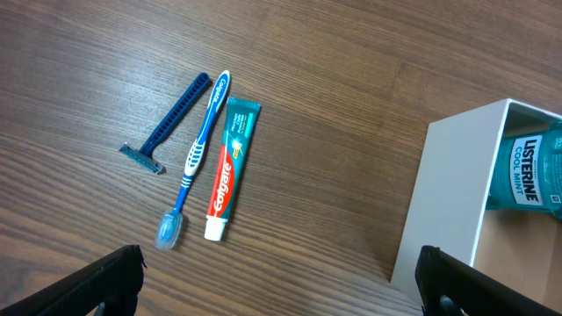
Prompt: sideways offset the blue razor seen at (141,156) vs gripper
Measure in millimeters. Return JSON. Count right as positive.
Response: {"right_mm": -135}

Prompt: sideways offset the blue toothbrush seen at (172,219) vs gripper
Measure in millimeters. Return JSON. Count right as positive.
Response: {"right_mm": -104}

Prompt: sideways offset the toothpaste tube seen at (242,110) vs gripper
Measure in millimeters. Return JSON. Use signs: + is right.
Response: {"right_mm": -39}

